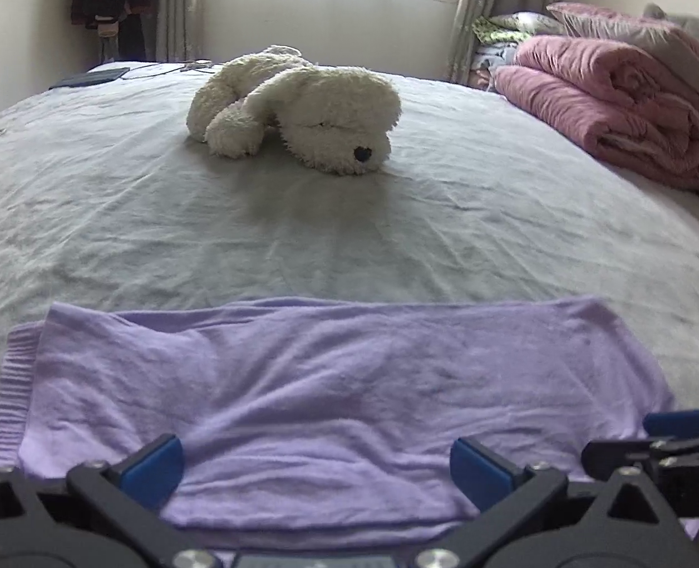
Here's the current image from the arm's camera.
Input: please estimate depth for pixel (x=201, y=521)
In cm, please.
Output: 11.4cm
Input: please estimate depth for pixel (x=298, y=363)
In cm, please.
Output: 18.1cm
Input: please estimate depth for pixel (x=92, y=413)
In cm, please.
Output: 13.2cm
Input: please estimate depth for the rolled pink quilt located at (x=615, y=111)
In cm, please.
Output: 76.3cm
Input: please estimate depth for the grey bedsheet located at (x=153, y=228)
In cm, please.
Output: 28.3cm
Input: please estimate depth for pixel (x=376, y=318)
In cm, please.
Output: 21.4cm
